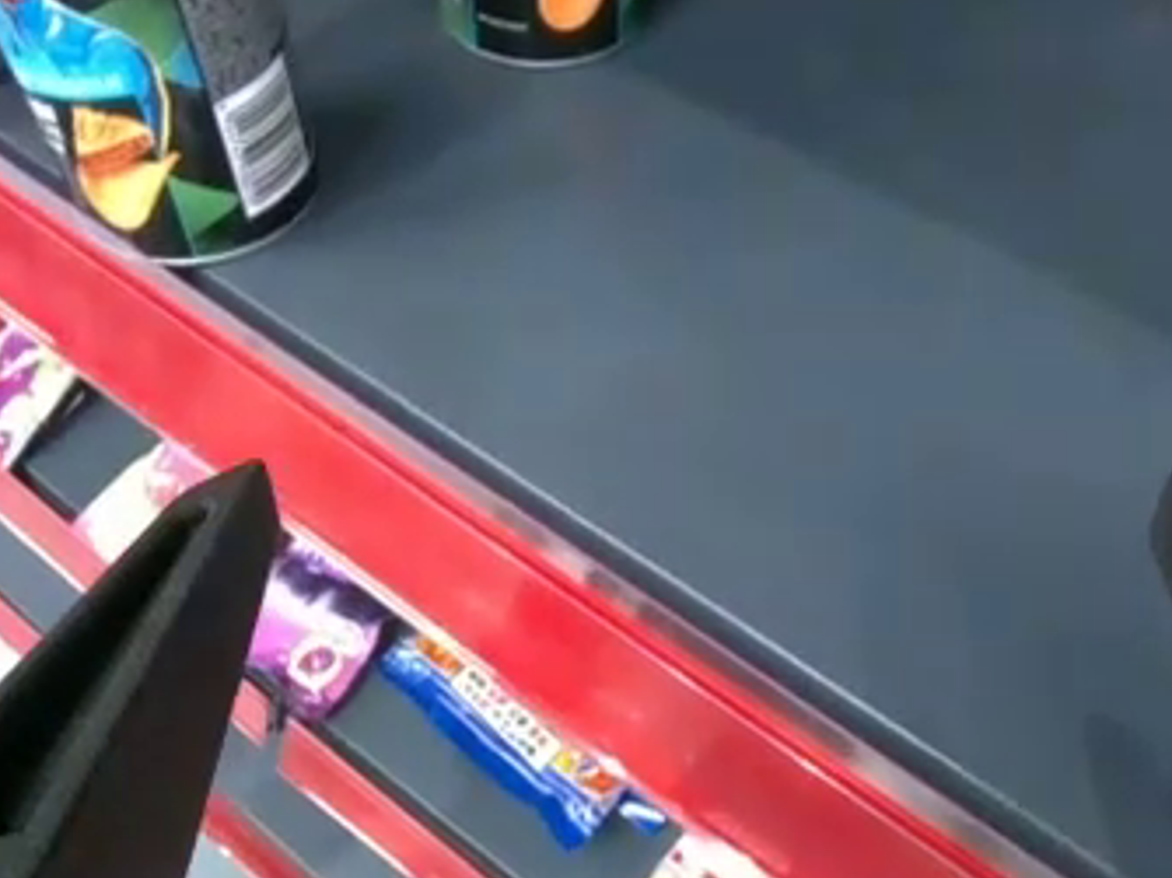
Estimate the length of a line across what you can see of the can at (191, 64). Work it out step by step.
Physical size ~ 5.6 cm
Opposite edges: (31, 97), (281, 46)
Size in pixels = sqrt((281 - 31)**2 + (97 - 46)**2) = 255 px
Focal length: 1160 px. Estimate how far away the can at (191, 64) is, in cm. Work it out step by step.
Depth = focal length * physical size / size in pixels = 1160 * 5.6 / 255 = 25.5 cm
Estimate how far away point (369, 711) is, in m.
0.68
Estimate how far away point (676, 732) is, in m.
0.24
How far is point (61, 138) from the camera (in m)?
0.27
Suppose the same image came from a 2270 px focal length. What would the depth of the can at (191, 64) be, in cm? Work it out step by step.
Depth = focal length * physical size / size in pixels = 2270 * 5.6 / 255 = 49.9 cm
